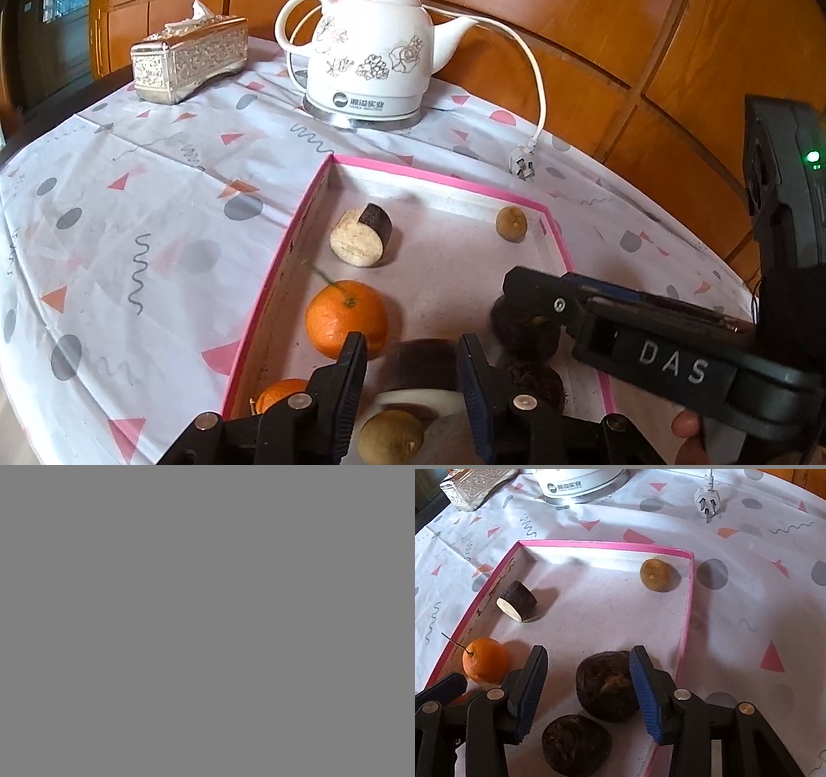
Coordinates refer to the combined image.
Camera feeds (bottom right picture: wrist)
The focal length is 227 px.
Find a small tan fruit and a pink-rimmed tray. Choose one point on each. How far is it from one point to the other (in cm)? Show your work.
Small tan fruit: at (654, 573), depth ≈ 17.5 cm
Pink-rimmed tray: at (687, 613), depth ≈ 13.9 cm
Offset across the image ≈ 3.1 cm
Depth offset = 17.5 − 13.9 = 3.6 cm
Total distance = √(offset across the image² + depth offset²) = √(3.1² + 3.6²) = 4.8 cm
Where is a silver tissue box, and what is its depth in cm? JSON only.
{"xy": [478, 478], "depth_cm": 42.0}
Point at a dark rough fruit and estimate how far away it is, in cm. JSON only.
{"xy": [608, 684], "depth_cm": 12.7}
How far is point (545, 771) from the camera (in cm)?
11.9
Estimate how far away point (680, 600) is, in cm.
17.5
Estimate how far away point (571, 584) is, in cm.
21.8
